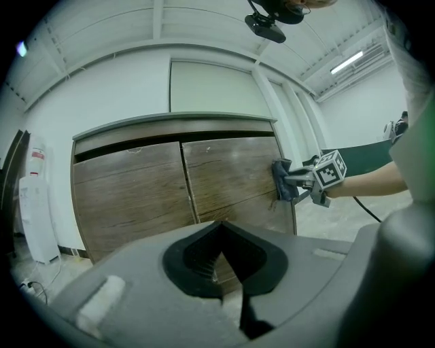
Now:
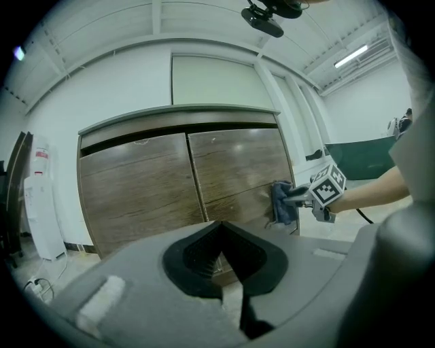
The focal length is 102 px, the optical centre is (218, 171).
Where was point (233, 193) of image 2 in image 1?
[228, 204]
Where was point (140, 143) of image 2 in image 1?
[133, 151]
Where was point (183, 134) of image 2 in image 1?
[177, 143]
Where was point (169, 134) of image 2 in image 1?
[163, 142]
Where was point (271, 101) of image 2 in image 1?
[268, 108]
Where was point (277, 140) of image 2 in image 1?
[274, 148]
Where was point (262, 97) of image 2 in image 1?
[259, 104]
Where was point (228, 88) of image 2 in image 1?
[226, 95]
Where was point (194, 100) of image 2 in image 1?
[192, 107]
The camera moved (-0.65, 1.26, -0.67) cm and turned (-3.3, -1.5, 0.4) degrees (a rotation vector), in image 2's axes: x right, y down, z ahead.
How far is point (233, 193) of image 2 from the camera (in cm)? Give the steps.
Match in image 1: (228, 204)
Lens distortion: small
With the camera's turn undone = (228, 204) rotated by (3.3, 1.5, -0.4) degrees = (231, 198)
Disparity in y = 198 - 193 = 5 px, too small to triangulate
Depth ~ 29.4 cm
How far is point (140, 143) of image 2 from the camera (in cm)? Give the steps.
Match in image 1: (133, 151)
Lens distortion: too large to triangulate
Depth ~ 23.2 cm
